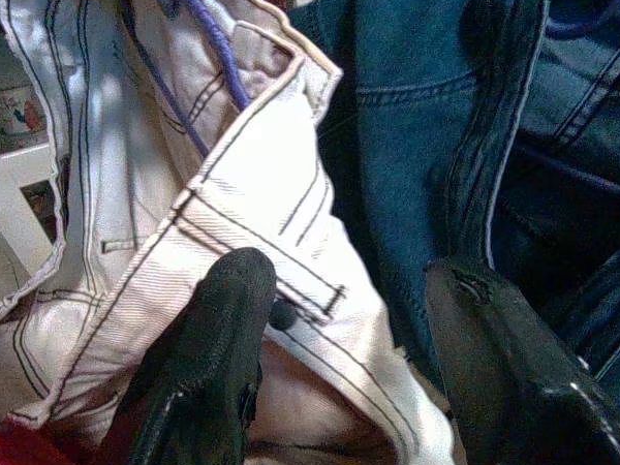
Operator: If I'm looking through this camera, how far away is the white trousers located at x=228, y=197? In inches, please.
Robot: 4.6
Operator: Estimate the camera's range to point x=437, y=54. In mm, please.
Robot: 193
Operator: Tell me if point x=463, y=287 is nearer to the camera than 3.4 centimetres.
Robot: No
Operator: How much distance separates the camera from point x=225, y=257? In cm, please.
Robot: 9.3
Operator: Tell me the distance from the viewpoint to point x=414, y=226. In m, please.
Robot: 0.207
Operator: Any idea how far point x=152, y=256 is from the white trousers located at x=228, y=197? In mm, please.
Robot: 25
